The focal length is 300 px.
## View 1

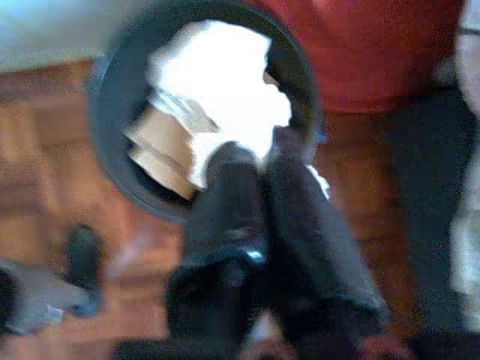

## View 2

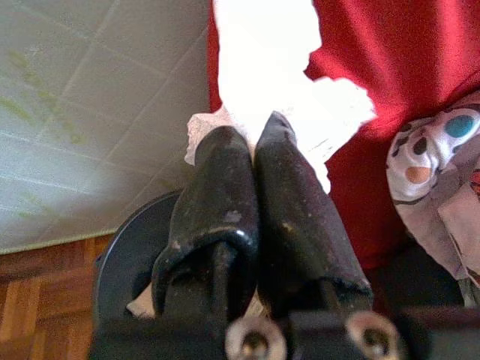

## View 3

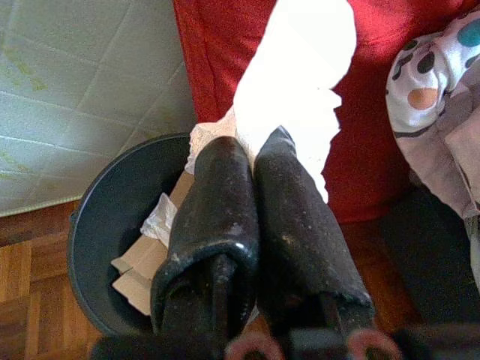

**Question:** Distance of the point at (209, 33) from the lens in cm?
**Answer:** I'd estimate 27.2 cm.

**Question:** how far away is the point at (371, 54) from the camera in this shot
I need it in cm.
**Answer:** 28.4 cm or so.

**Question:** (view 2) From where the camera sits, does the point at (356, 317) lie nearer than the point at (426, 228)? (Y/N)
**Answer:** Y

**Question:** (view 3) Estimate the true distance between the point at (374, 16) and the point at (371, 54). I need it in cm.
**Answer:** Close to 4.8 cm.

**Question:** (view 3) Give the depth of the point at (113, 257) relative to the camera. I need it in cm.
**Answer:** Looks like 46.0 cm.

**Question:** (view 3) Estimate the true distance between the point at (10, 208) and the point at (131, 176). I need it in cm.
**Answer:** They're about 46.6 cm apart.

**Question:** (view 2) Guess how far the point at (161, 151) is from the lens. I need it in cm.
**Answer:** Close to 54.4 cm.

